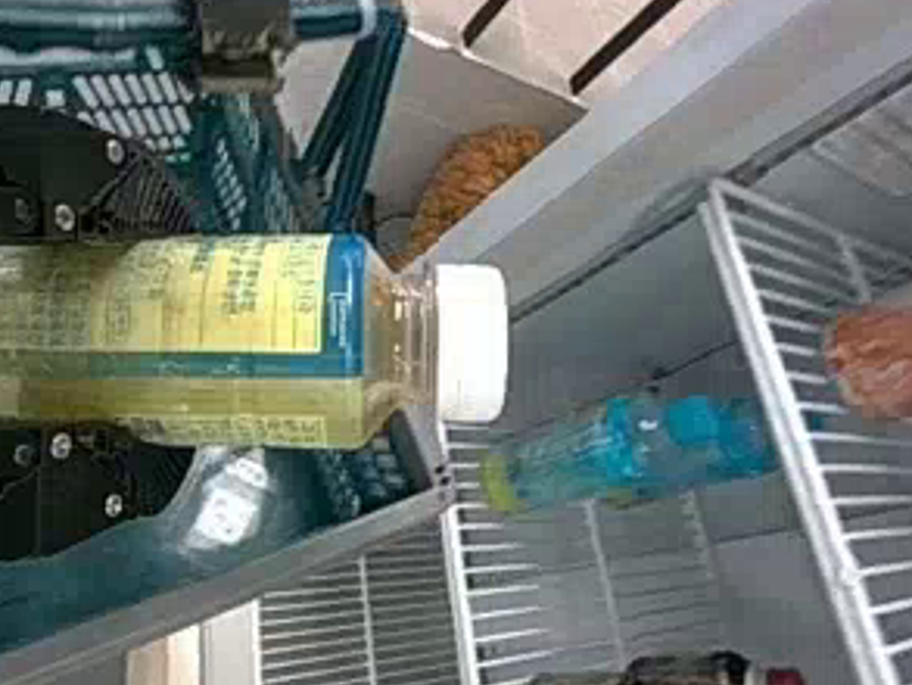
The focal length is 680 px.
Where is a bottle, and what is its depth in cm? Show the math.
Position in the image: (197, 337)
Opposite edges: (177, 238), (177, 443)
Size in the image = 443 - 238 = 205 px
Real size ≈ 5.0 cm
Distance = focal length * real size / size in the image = 680 * 5.0 / 205 = 16.6 cm
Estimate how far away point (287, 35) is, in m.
0.194
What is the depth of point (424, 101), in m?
1.391
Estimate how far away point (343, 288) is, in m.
0.155
